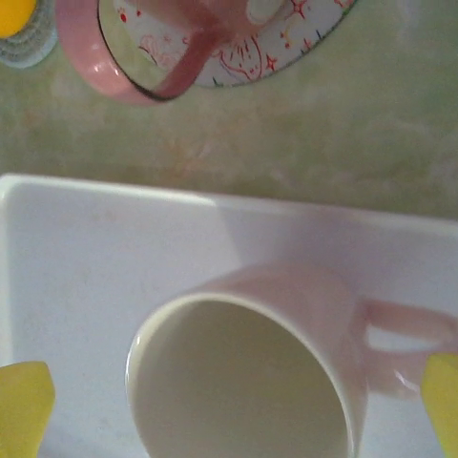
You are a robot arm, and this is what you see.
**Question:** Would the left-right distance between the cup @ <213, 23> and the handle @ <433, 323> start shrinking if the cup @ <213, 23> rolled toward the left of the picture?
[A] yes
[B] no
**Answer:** B

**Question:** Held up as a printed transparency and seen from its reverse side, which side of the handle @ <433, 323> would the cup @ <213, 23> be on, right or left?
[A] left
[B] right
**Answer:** B

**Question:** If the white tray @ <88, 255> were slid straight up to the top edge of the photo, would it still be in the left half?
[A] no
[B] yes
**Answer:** B

